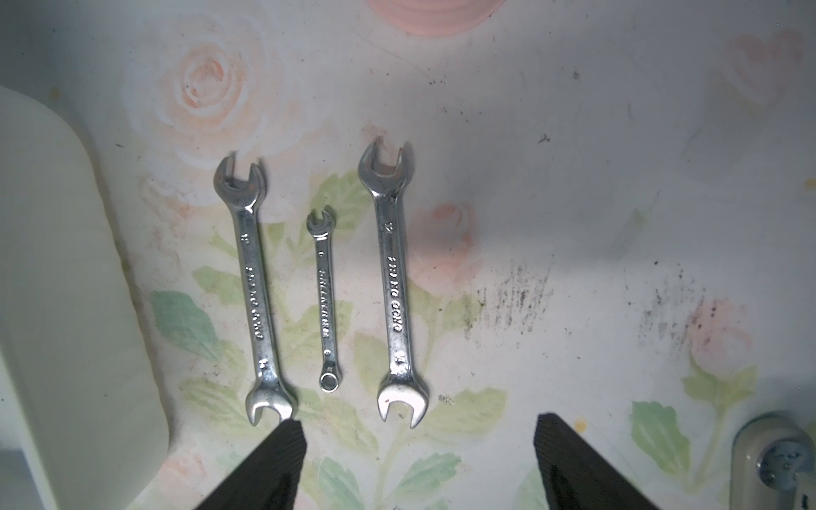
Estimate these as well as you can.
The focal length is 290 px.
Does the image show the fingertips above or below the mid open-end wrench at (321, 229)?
below
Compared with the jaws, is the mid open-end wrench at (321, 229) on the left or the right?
left
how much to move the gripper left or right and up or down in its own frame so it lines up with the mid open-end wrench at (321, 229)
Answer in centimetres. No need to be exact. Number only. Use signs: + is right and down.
[-5, -3]
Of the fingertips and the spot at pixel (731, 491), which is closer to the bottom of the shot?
the spot at pixel (731, 491)
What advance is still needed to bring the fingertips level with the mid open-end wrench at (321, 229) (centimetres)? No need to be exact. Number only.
9
